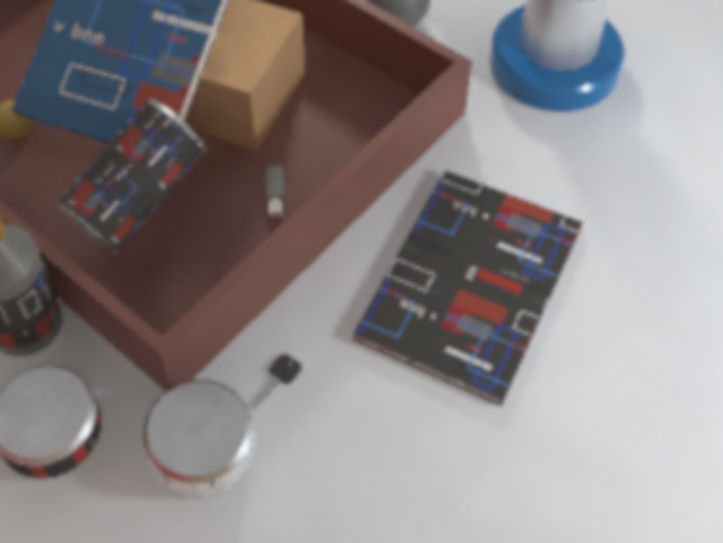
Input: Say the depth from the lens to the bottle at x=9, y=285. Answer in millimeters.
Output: Approximately 842 mm
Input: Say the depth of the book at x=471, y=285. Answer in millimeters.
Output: Approximately 958 mm
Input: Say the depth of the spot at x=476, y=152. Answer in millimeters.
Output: Approximately 1050 mm
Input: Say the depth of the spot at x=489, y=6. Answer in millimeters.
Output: Approximately 1157 mm
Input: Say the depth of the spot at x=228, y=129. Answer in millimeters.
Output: Approximately 1034 mm
